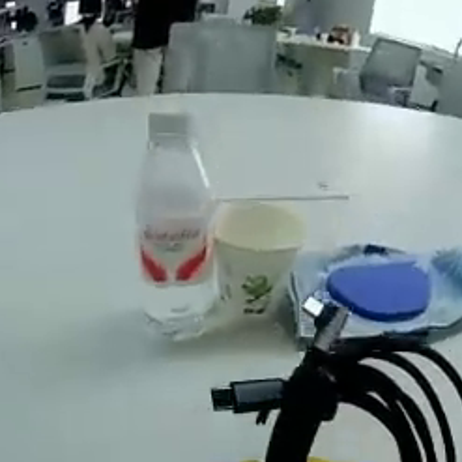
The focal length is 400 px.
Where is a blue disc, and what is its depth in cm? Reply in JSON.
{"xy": [388, 292], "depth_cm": 36.7}
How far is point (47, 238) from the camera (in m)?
0.389
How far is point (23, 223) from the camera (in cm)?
40.7
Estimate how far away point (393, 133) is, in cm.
83.5
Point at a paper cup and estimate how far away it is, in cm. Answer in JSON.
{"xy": [259, 236], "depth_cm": 30.1}
